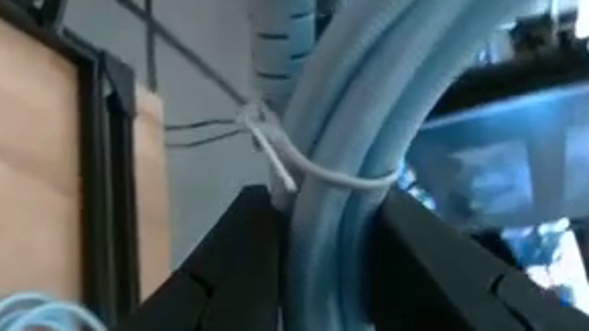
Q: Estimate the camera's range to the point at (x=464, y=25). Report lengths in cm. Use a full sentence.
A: The camera sees the point at (x=464, y=25) at a depth of 8.6 cm.
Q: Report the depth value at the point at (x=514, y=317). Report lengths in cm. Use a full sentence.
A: Looking through the camera, the point at (x=514, y=317) is about 6.7 cm away.
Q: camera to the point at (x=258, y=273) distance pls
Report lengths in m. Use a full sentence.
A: The point at (x=258, y=273) is at a depth of 0.077 m.
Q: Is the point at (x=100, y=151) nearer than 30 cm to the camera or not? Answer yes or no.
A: No.
